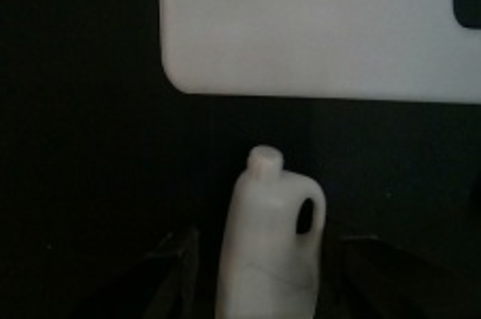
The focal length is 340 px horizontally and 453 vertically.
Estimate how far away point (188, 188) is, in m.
0.138
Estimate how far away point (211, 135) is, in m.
0.130
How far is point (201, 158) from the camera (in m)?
0.133
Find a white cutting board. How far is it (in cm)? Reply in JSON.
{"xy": [313, 11], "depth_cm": 11.5}
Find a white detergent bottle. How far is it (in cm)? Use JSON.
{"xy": [269, 275], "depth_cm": 12.8}
